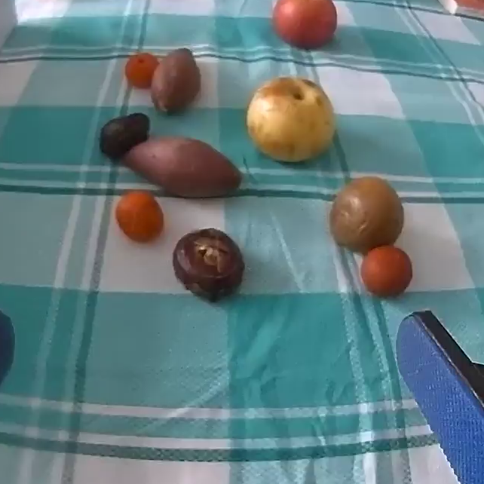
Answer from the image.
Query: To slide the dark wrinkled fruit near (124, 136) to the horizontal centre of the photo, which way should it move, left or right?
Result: Right
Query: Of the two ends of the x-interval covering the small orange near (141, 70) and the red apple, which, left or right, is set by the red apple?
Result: Right
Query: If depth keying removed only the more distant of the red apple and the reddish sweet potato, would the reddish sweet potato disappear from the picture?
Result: No
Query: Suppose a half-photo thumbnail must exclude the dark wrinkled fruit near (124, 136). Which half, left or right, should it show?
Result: Right
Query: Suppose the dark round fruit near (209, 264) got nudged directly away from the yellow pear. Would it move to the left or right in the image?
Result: Left
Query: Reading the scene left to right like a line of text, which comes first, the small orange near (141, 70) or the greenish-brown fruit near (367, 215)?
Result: The small orange
